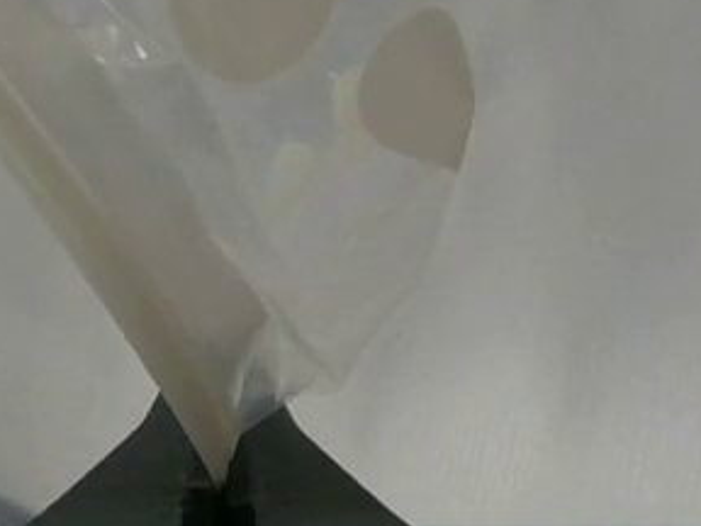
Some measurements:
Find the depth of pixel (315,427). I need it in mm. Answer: 389
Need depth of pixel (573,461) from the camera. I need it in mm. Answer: 340
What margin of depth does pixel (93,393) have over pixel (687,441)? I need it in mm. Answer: 126
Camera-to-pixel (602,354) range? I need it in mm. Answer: 332
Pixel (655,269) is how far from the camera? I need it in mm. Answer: 322
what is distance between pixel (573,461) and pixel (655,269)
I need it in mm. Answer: 72
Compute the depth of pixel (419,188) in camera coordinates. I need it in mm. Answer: 358
